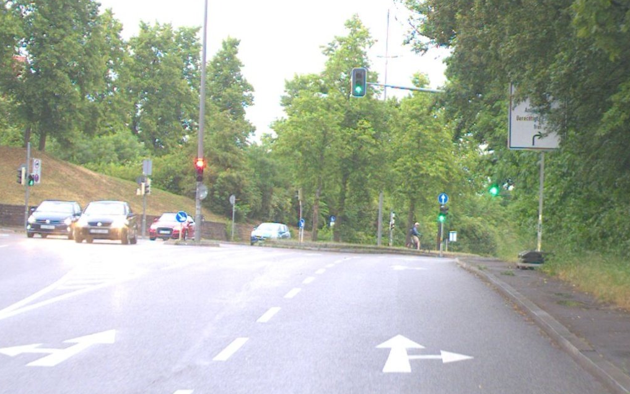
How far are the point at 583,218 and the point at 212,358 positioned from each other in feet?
88.4

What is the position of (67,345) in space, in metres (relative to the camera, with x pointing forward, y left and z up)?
(20.13, 2.33, -1.39)

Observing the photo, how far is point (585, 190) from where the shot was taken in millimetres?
43437

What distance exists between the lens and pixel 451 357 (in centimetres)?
1948

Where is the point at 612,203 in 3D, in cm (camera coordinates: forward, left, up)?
(4031, -568, -12)

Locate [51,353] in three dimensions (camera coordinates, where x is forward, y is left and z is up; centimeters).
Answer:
(1959, 241, -142)

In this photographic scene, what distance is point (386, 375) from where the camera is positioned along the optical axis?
17.9m

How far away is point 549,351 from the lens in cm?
2061

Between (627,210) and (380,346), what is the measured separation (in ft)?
65.4

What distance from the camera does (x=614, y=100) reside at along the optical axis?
1445 inches

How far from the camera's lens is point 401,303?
94.8 feet

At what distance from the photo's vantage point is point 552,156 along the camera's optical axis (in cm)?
5307

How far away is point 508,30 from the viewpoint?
3211cm

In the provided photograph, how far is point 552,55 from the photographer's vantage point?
31.3 metres
